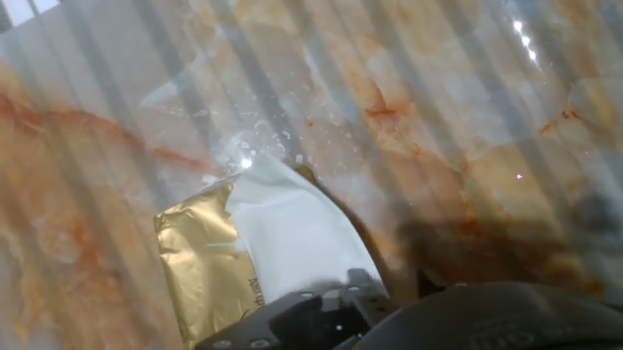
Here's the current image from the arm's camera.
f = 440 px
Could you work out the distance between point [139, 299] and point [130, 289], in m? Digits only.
0.009
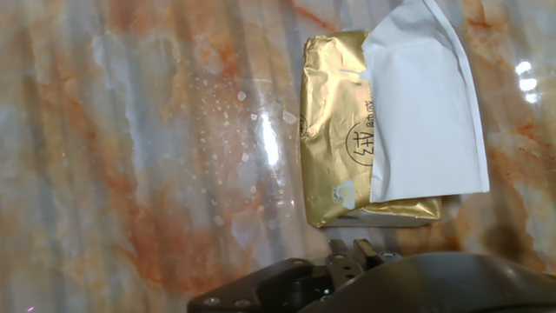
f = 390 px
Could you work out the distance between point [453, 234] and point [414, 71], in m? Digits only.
0.139
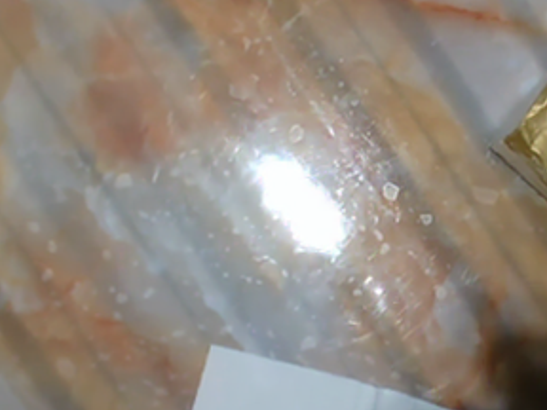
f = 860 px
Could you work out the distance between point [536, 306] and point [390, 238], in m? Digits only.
0.075
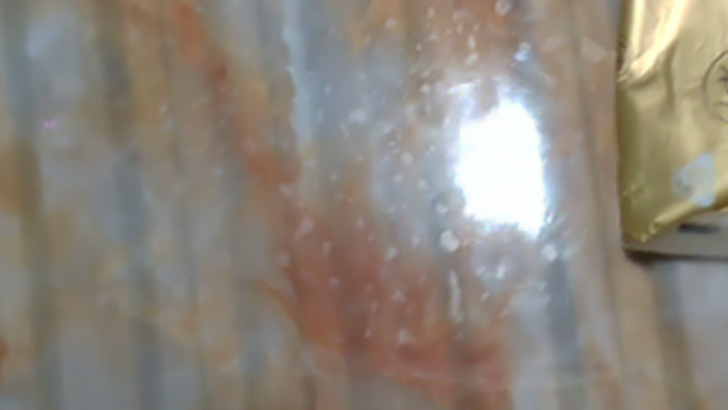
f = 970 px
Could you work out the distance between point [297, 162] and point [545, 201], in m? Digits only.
0.111
